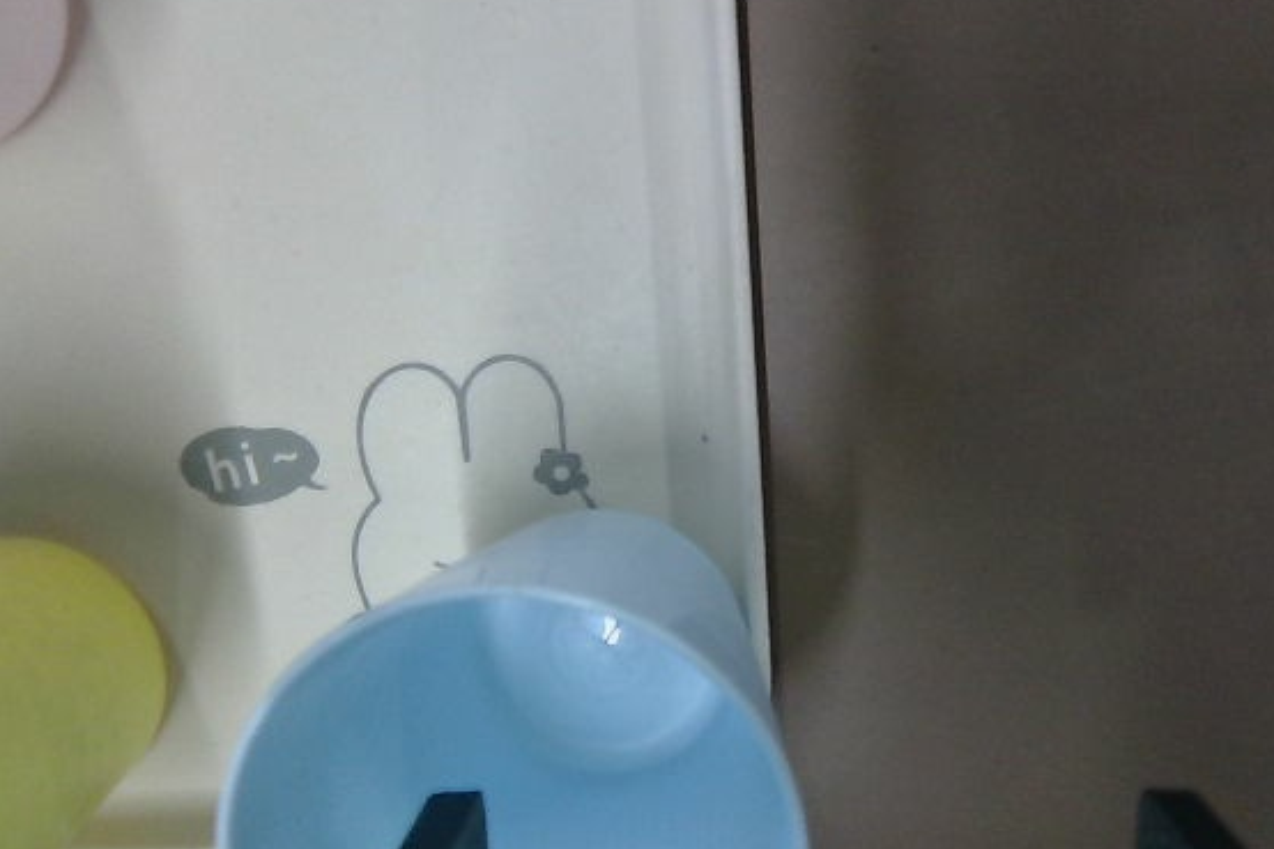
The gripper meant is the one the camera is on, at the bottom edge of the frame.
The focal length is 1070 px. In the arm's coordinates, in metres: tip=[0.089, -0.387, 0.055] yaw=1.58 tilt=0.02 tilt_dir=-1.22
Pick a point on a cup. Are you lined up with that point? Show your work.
Cup: at (573, 677)
Where the gripper would land: (822, 812)
Offset right in the image ≈ -0.049 m
Offset up in the image ≈ -0.001 m
Image right, in the arm's axes = (cos(yaw), sin(yaw)) = (cos(1.58), sin(1.58)) = (-0.009, 1.000)
Image up, in the arm's axes = (-sin(yaw), cos(yaw)) = (-1.000, -0.009)
Move = offset right × image right + offset up × image up = -0.049 × (-0.009, 1.000) + (-0.001) × (-1.000, -0.009) = (0.001, -0.049) m
Goal = tip + move = (0.089, -0.387) + (0.001, -0.049) = (0.090, -0.436) m
Distance to move = √(0.001² + (-0.049)²) = 0.049 m
Lined up (within 0.02 m)? 0.049 ≥ 0.02, so no
